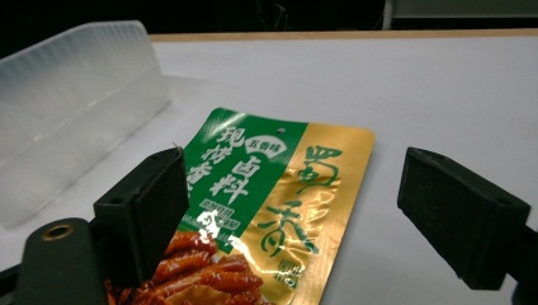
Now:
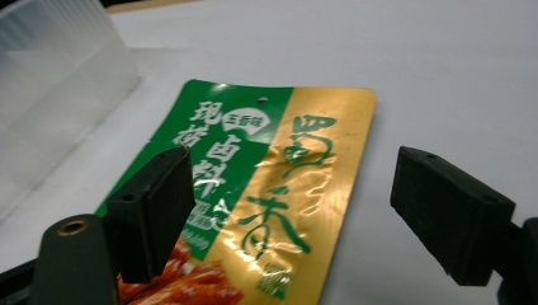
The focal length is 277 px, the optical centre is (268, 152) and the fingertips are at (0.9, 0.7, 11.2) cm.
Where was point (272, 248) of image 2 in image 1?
[286, 248]
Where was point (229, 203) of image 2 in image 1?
[251, 210]
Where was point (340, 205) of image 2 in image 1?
[343, 218]
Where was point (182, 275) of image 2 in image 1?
[211, 263]
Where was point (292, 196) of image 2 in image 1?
[304, 208]
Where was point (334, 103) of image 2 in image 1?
[341, 138]
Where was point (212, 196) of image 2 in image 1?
[236, 203]
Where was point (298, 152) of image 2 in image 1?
[310, 174]
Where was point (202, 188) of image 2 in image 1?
[228, 197]
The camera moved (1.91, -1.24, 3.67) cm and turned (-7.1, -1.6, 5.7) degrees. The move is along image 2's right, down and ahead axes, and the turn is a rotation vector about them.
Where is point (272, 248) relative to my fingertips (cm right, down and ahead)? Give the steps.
In image 1: (286, 248)
Lens distortion: small
Without the rotation = (286, 248) rotated by (7.1, 1.6, -5.7) degrees = (301, 209)
Shift in y = 209 − 248 = -39 px
Pixels from centre = 209 − 152 = 57 px
Depth = (focal length × move down − pixels from centre × move ahead) / shift = (277 × (-1.24) − 57 × 3.67) / (-39) = (-343.48 − 209.19) / (-39) = -552.67 / (-39) = 14.2 cm
Right of the camera = (x − centre x) × depth / focal length = (272 − 268) × 14.2 / 277 = 0.2 cm
Down from the camera = (y − centre y) × depth / focal length = (248 − 152) × 14.2 / 277 = 4.9 cm
From the fingertips = (right, down, depth) − fingertips = (0.2, 4.9, 14.2) − (0.9, 0.7, 11.2) = (-0.7, 4.2, 3.0) cm
Between the fingers? no
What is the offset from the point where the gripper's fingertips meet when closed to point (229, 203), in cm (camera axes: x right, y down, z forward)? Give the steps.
In image 1: (251, 210)
Lens distortion: small
Without the rotation = (251, 210) rotated by (7.1, 1.6, -5.7) degrees = (263, 176)
Shift in x = 263 − 229 = 34 px
Pixels from centre = 263 − 268 = -5 px
Depth = (focal length × move right − pixels from centre × move ahead) / shift = (277 × 1.91 − (-5) × 3.67) / 34 = (529.07 − (-18.35)) / 34 = 547.42 / 34 = 16.1 cm
Right of the camera = (x − centre x) × depth / focal length = (229 − 268) × 16.1 / 277 = -2.3 cm
Down from the camera = (y − centre y) × depth / focal length = (203 − 152) × 16.1 / 277 = 3.0 cm
From the fingertips = (right, down, depth) − fingertips = (-2.3, 3.0, 16.1) − (0.9, 0.7, 11.2) = (-3.2, 2.3, 4.9) cm
Between the fingers? no
